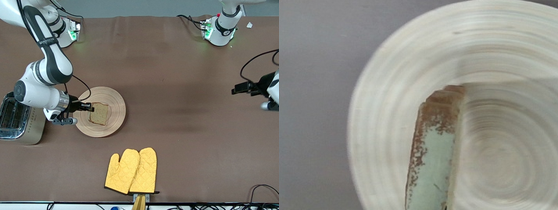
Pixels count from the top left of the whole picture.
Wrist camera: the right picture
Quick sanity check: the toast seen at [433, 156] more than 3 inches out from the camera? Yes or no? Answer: Yes
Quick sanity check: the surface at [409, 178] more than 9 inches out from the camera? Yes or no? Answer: No
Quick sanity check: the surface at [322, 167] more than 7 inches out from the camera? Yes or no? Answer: Yes
